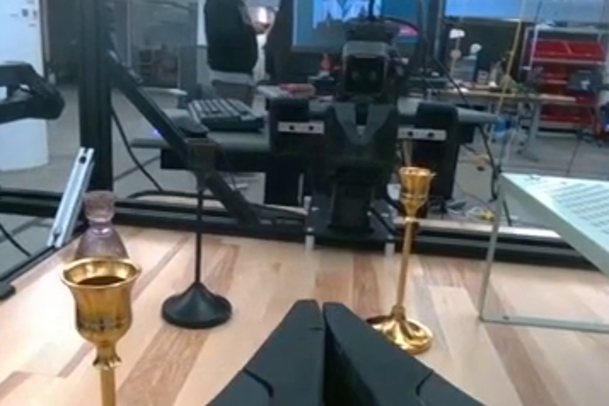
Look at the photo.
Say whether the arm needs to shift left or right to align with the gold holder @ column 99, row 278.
Hmm, left.

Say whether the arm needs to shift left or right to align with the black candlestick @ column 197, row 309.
Hmm, left.

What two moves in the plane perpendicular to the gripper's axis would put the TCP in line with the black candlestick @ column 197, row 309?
It's 8cm to the left and 20cm down in the gripper's frame.

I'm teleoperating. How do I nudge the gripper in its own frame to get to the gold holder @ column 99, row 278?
In the end effector's frame, the offset from the fingertips to the gold holder @ column 99, row 278 is 8cm to the left, 5cm down and 12cm forward.

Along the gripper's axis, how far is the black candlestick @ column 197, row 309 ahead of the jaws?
About 37cm, forward only.

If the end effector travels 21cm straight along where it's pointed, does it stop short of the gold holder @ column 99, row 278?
No

